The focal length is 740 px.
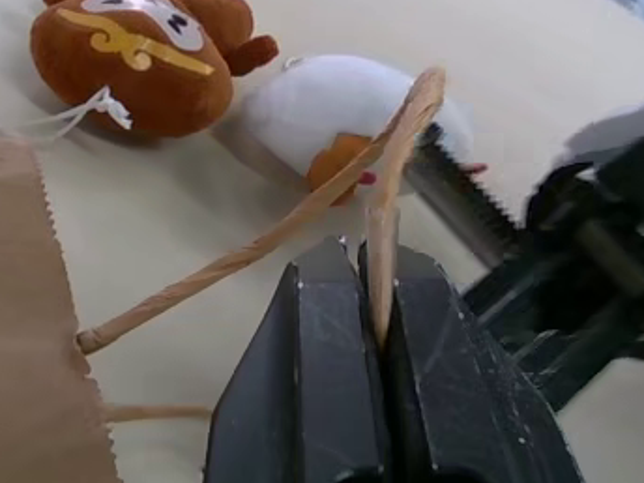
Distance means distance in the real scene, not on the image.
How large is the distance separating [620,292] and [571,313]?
1.2 centimetres

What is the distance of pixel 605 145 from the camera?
0.622ft

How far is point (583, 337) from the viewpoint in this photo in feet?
0.529

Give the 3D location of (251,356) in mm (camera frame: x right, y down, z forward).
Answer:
(-7, 11, 71)

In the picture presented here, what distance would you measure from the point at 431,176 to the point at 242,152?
0.325 feet

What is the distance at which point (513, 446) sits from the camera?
0.064 m

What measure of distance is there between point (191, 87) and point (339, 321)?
19.6cm

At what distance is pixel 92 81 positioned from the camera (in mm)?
244

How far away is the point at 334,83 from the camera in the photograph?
279mm

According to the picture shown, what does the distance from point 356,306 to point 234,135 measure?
0.762 feet

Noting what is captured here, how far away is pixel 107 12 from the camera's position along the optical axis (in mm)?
246

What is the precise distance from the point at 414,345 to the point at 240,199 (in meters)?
0.211

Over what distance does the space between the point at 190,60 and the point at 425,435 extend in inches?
8.34

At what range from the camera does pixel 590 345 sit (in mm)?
159

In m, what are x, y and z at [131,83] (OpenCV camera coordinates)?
(-0.064, -0.053, 0.246)

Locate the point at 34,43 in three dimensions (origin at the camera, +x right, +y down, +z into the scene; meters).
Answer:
(-0.098, -0.068, 0.247)

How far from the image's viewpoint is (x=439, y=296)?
0.077 metres

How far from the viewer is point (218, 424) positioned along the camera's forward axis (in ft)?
0.214
